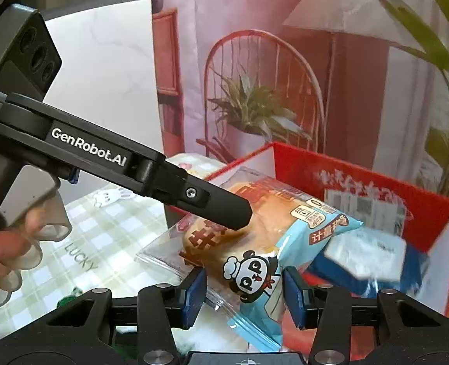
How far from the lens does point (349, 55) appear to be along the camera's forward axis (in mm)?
458

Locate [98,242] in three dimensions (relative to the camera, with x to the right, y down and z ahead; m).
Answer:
(-0.218, 0.098, 0.462)

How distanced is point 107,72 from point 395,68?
1094mm

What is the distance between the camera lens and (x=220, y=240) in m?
0.15

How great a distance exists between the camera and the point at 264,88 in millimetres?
638

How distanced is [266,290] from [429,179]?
48.8 centimetres

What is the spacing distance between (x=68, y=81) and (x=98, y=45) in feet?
0.64

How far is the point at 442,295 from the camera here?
0.19 metres

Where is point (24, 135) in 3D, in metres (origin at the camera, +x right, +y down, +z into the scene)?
(-0.089, -0.023, 0.106)

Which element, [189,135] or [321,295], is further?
[189,135]

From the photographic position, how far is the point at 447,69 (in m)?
0.34

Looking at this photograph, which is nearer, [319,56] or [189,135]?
[319,56]

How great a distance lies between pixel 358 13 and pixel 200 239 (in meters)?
0.48

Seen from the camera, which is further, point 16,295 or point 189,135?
point 189,135

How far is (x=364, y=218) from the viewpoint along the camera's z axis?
393mm

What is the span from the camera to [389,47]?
0.40 m

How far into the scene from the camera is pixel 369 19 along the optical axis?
399 mm
